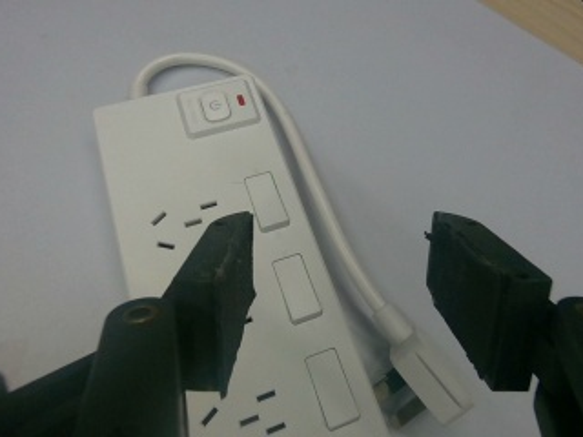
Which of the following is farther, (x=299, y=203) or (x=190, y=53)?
(x=190, y=53)

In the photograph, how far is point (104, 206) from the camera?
8.40 inches

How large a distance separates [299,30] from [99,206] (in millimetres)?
171

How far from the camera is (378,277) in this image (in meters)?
0.206

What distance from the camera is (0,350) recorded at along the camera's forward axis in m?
0.185

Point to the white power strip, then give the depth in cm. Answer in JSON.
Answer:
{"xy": [150, 181], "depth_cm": 19.4}

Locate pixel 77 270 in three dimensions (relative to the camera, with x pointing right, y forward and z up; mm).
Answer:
(-106, 200, -26)

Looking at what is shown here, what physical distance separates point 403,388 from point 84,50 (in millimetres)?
265

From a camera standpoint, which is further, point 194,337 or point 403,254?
point 403,254

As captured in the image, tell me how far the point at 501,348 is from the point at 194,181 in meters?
0.155

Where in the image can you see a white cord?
[328,217]

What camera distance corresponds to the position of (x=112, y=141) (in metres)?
0.201

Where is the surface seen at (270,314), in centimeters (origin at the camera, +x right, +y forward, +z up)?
(-0.9, 17.2, -4.1)

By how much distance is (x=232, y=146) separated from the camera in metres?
0.202

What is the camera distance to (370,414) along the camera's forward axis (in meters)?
0.159

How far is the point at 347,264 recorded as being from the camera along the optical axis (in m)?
0.187

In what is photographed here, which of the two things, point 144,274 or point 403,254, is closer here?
point 144,274

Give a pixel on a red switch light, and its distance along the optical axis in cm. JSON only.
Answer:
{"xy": [241, 99], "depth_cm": 21.1}

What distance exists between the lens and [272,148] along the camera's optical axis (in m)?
0.203

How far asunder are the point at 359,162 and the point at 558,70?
164mm
